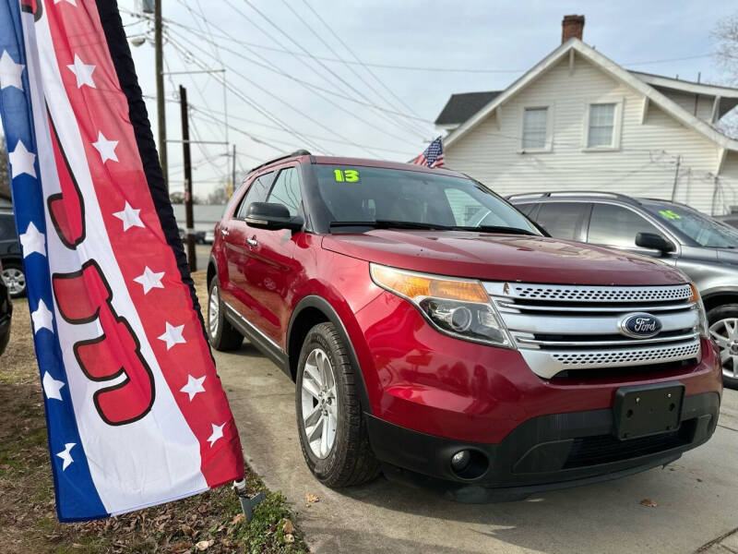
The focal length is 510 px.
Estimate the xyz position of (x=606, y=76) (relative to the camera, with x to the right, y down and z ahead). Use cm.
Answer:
(688, -582, 1489)

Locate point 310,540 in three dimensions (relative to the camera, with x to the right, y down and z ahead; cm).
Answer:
(-25, 113, 221)

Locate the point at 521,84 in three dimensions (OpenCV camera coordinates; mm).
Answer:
(4569, -5756, 15375)

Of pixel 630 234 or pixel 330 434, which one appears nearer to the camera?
pixel 330 434

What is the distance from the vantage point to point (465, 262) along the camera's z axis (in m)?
2.10

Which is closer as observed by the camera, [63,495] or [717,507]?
[63,495]

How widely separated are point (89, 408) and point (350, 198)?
187cm

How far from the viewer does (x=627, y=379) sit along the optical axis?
214 cm

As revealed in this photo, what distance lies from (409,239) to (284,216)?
0.83 meters

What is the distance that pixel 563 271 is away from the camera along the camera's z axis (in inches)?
83.4

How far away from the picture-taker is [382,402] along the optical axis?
2127 mm

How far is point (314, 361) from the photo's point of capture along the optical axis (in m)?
2.74

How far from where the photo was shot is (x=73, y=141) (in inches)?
75.8

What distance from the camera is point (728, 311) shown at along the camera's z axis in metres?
4.66

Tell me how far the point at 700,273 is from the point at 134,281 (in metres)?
4.91

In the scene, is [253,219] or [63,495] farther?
[253,219]

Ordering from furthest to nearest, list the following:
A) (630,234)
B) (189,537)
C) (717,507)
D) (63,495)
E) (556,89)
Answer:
(556,89) > (630,234) > (717,507) > (189,537) > (63,495)

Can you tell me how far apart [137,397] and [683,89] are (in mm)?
17743

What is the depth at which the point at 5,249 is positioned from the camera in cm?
905

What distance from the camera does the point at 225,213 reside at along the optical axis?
5.04m

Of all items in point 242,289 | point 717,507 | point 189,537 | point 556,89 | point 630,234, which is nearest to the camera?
point 189,537

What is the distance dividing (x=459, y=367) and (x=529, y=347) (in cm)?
28

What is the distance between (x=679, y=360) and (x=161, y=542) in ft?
7.91
